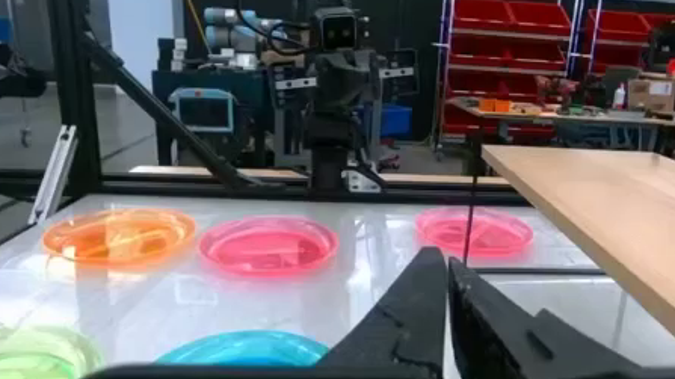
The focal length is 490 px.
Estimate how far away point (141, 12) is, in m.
4.418
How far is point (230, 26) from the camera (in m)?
2.592
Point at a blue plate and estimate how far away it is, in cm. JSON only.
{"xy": [252, 349], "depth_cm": 35.7}
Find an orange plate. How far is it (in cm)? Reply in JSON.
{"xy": [124, 237], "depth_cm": 55.2}
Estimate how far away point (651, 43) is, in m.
3.820
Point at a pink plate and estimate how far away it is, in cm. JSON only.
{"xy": [261, 245], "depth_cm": 56.3}
